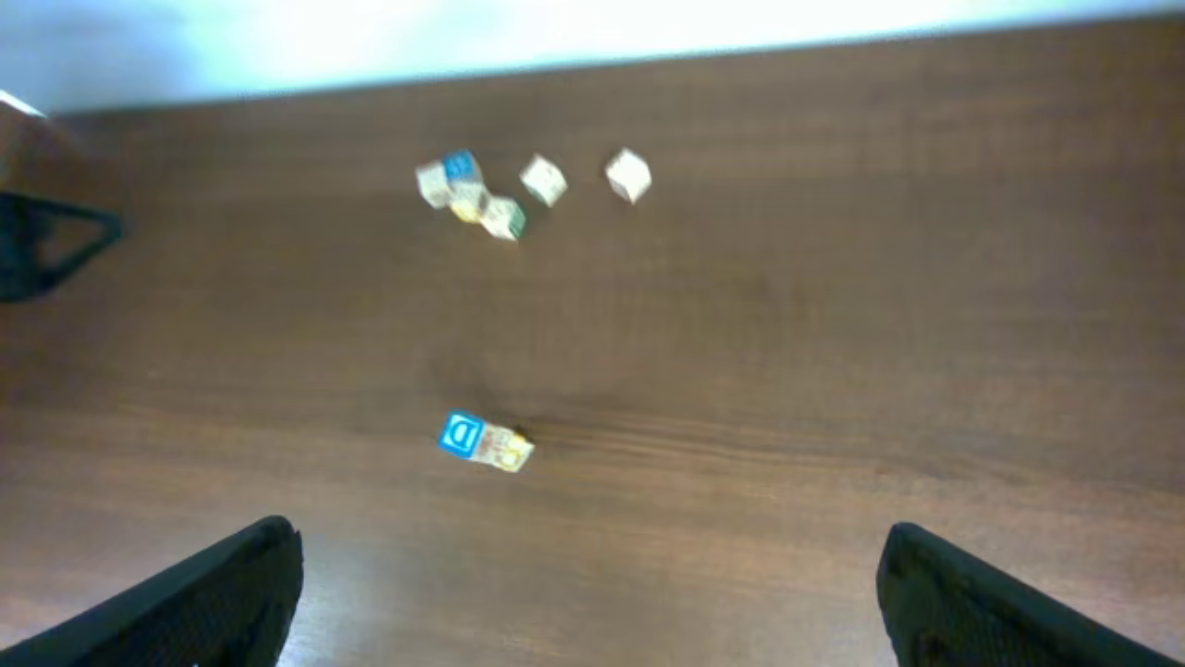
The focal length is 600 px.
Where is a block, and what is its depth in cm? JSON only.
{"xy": [626, 169], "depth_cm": 57.9}
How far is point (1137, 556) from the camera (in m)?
0.42
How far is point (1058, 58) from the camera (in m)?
0.54
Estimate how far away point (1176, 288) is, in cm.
46.5
